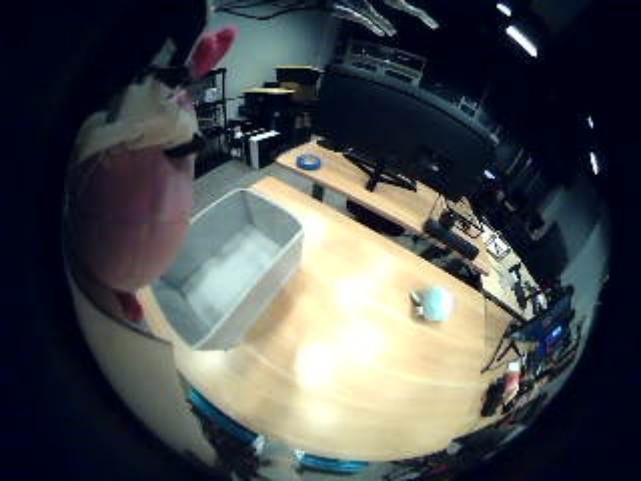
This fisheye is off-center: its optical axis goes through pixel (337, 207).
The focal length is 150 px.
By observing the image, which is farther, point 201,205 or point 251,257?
point 201,205

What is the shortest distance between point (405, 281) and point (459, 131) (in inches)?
23.70

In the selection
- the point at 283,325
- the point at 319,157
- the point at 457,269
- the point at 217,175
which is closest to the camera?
the point at 283,325

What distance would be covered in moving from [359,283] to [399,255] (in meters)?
0.212

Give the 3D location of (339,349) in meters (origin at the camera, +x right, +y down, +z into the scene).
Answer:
(0.013, 0.322, 0.306)

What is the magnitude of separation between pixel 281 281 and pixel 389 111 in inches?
27.78

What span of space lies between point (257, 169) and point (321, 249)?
206.3 centimetres

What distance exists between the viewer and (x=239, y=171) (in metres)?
1.917

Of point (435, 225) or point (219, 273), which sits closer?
point (219, 273)

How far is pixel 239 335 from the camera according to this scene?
255mm

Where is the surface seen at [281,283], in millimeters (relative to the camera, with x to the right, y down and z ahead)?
(-138, 163, 367)

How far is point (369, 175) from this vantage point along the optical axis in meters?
0.775

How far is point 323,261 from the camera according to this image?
0.472 m

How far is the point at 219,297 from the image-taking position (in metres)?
0.312

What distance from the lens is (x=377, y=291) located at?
43.4cm

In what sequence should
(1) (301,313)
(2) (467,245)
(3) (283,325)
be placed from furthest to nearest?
(2) (467,245)
(1) (301,313)
(3) (283,325)

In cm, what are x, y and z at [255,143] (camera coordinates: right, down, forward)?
(-105.3, -104.0, 173.0)

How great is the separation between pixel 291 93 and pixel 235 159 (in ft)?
4.788

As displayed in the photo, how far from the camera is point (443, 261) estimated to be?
1.195m

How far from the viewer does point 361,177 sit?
2.457 ft

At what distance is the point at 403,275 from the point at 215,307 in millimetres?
592

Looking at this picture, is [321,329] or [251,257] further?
[251,257]

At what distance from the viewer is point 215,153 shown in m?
2.019
